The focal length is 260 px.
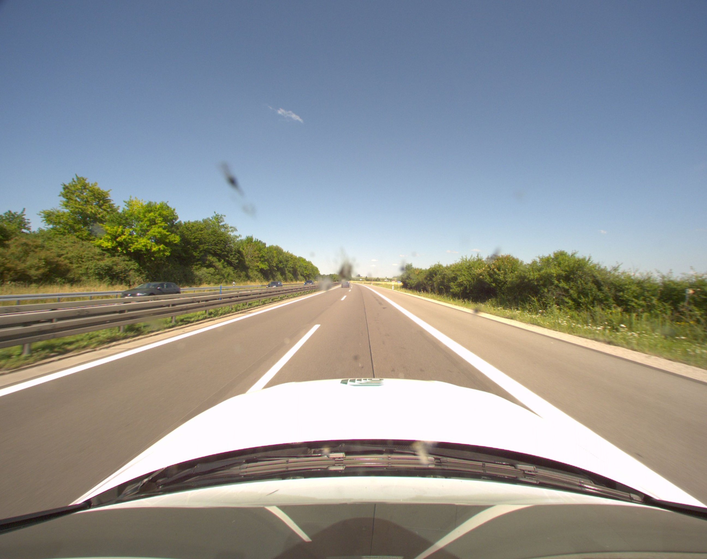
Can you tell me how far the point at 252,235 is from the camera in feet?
224

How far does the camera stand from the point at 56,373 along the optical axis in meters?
4.51

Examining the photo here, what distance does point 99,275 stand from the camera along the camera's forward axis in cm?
2538

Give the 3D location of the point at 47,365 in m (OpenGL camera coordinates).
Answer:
(-5.91, -1.65, -5.02)

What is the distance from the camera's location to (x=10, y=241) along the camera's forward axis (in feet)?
74.0

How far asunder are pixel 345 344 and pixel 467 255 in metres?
19.8

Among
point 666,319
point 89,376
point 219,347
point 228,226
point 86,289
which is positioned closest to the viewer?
point 89,376

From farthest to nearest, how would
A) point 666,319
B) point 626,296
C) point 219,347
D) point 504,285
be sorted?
1. point 504,285
2. point 626,296
3. point 666,319
4. point 219,347

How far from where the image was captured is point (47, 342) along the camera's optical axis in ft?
18.8

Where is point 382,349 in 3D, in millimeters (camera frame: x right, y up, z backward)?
(527, -1536, -5730)

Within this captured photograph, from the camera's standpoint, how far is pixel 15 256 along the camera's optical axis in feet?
64.2

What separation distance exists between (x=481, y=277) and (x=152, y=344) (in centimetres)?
1698

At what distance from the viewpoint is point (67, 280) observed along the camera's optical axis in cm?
2237

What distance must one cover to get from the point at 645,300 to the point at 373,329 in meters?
8.94

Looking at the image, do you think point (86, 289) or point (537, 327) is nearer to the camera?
point (537, 327)

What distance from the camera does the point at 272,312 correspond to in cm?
1326

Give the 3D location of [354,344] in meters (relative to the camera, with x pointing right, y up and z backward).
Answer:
(-0.09, -1.54, -6.22)

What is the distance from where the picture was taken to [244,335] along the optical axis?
7.59 m

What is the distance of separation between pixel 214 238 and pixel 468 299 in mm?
43152

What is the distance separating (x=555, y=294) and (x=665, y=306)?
155 inches

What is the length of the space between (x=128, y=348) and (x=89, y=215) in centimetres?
3318

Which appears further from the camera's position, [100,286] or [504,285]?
[100,286]

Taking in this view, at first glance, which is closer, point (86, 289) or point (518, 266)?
point (518, 266)
